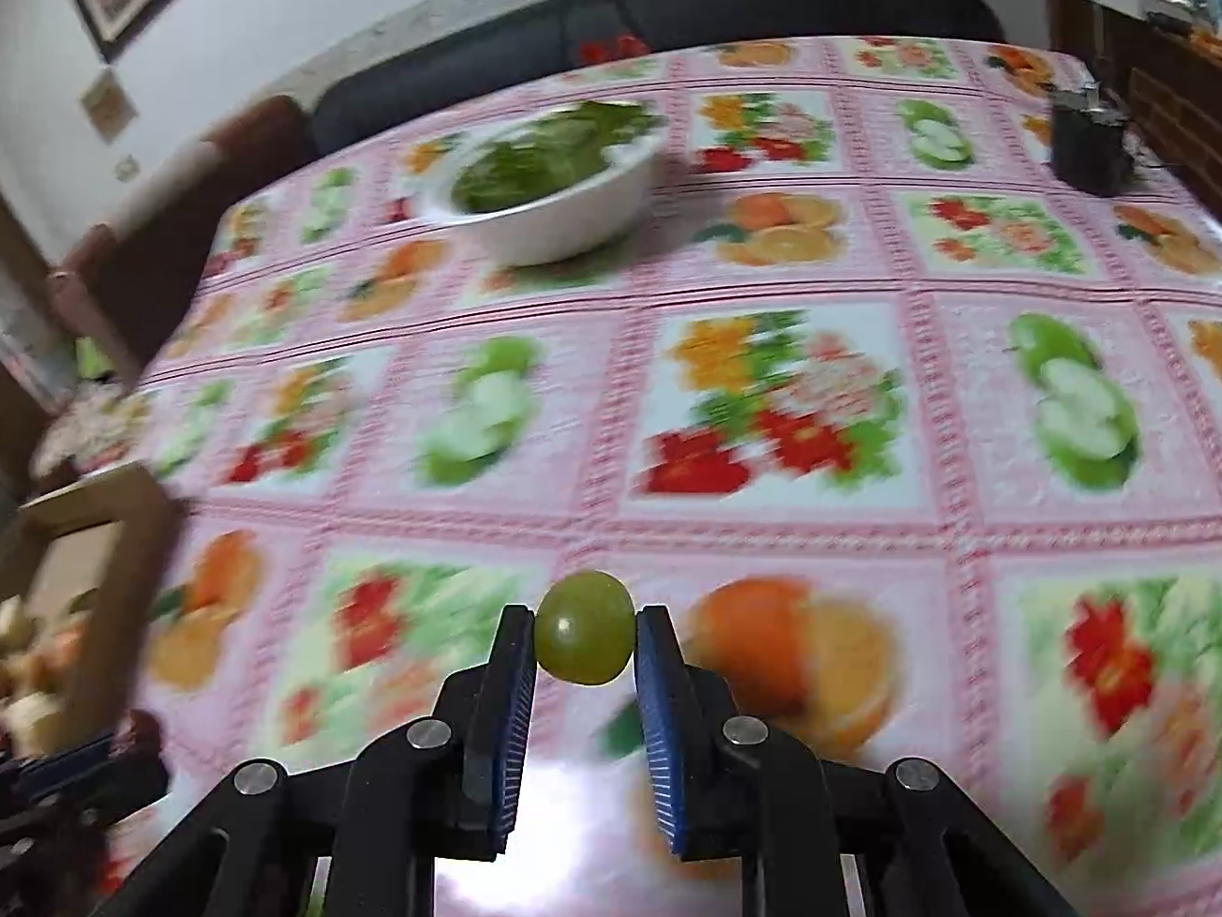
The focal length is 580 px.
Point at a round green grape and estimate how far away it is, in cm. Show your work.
Location: (582, 627)
Edge pixels: (585, 569), (585, 685)
Size in the image = 685 - 569 = 116 px
True size: about 2.5 cm
Distance = focal length * true size / size in the image = 580 * 2.5 / 116 = 12.5 cm
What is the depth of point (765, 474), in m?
0.185
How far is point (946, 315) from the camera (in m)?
0.199
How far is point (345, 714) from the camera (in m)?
0.175
